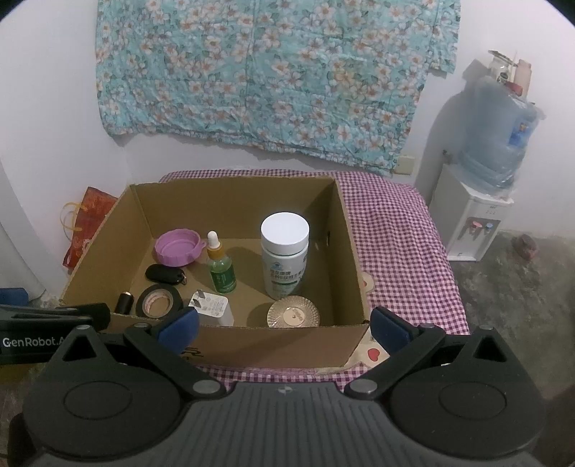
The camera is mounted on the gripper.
Looking at this photo, what's the depth of the gold round tin @ (293, 316)?
(A) 26.6 cm
(B) 47.1 cm
-> (A)
what is distance of the green dropper bottle @ (220, 269) to the camera
(A) 56.0 cm
(B) 16.1 cm
(C) 30.0 cm
(D) 104.5 cm
-> (C)
What's the camera's distance to the black tape roll @ (159, 302)?
(A) 19.0 cm
(B) 31.5 cm
(C) 86.3 cm
(D) 52.1 cm
-> (B)
What's the distance to the white jar @ (285, 253) from the camera position?
(A) 54.5 cm
(B) 78.5 cm
(C) 37.8 cm
(D) 26.3 cm
-> (D)
What's the camera's distance to the black key fob @ (164, 274)?
(A) 58.1 cm
(B) 19.8 cm
(C) 33.9 cm
-> (C)
Camera-to-small black cylinder @ (124, 302) range?
(A) 17.1 cm
(B) 52.5 cm
(C) 30.0 cm
-> (C)
What's the as-the-crow-flies distance from the surface at (444, 45) to the surface at (215, 337)?
(A) 70.3 cm
(B) 103.8 cm
-> (B)
From where this photo was taken, how far away is the surface at (215, 337)?
(A) 14.1 cm
(B) 20.8 cm
(C) 30.7 cm
-> (B)
